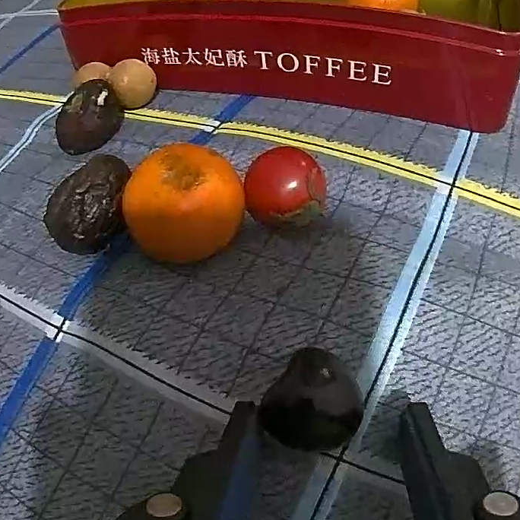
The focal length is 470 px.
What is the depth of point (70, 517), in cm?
11.1
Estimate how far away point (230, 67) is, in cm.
19.4
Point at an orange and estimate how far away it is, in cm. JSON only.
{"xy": [182, 200], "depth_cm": 13.5}
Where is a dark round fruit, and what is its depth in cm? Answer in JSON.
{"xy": [85, 204], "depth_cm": 13.8}
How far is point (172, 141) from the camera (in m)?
0.186
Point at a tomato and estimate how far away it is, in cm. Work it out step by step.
Position in the image: (283, 183)
Endpoints: (244, 187), (325, 184)
Apparent span = √((325 − 244)² + (187 − 184)²) = 81 px
Actual span ≈ 2.7 cm
Depth = focal length × actual span / apparent span = 470 × 2.7 / 81 = 15.7 cm
